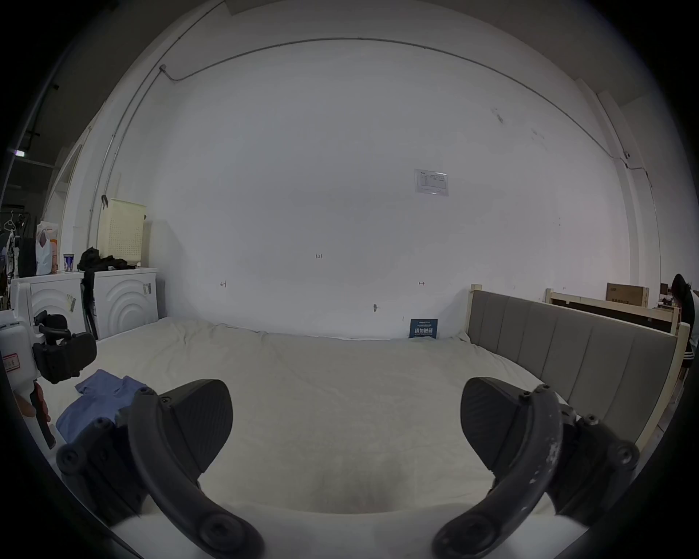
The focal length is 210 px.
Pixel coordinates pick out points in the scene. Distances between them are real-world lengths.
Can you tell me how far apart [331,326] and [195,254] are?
108.0cm

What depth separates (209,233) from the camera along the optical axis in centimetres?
118.0

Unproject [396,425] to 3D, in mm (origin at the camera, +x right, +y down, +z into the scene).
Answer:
(121, 377, 441)

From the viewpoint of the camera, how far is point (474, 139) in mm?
1121

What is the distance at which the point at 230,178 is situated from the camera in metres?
1.153

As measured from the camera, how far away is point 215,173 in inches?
45.26

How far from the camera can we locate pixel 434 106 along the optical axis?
110.5cm

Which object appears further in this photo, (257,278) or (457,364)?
(257,278)

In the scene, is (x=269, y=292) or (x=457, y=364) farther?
(x=269, y=292)

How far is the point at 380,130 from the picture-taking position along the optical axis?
1.131 meters

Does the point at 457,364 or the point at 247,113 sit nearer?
the point at 457,364

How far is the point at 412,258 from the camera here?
1183mm

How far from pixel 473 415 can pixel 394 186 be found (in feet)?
4.198

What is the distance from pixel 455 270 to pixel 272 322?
1186 mm

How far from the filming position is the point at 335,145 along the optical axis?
1.140 meters

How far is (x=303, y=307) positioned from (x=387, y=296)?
0.499 metres

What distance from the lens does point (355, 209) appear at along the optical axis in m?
1.169

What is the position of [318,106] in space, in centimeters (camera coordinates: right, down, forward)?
(-22.2, -122.4, 111.0)

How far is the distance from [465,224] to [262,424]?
1425mm

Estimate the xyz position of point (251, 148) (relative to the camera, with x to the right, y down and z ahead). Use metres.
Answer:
(-0.678, -0.911, 1.136)

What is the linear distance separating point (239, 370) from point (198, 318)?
0.879 metres
